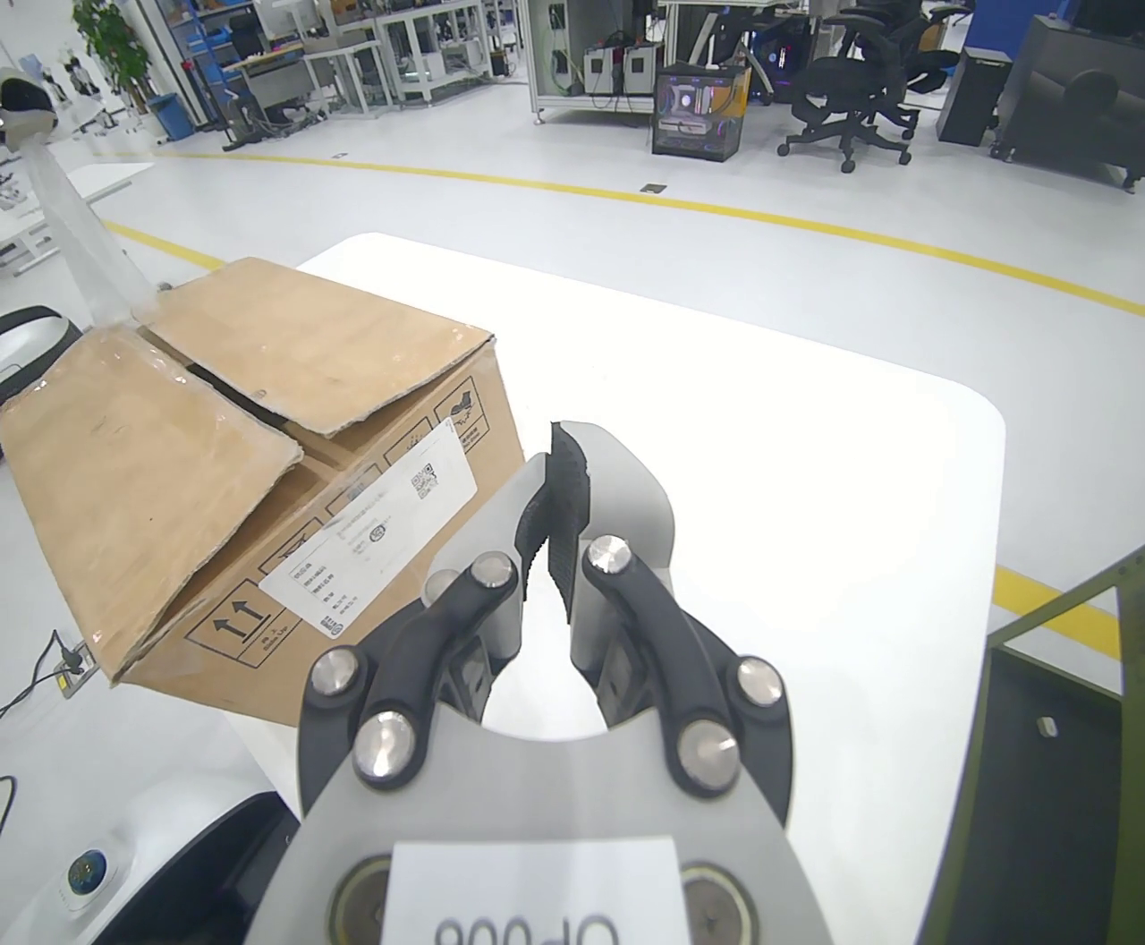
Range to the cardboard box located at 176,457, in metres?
approx. 0.214 m
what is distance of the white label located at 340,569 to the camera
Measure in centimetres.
approx. 23.5 cm
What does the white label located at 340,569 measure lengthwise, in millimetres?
approx. 127 mm
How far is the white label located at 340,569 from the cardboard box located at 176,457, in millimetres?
approx. 100 mm
